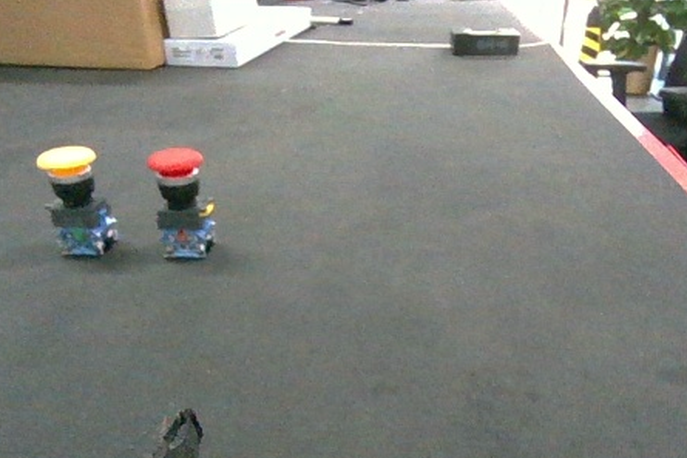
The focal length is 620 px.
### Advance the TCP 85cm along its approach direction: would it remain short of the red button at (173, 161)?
no

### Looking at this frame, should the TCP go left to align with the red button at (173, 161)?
yes

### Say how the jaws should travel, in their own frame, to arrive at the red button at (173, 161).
left: 17.0cm / down: 6.8cm / forward: 35.5cm

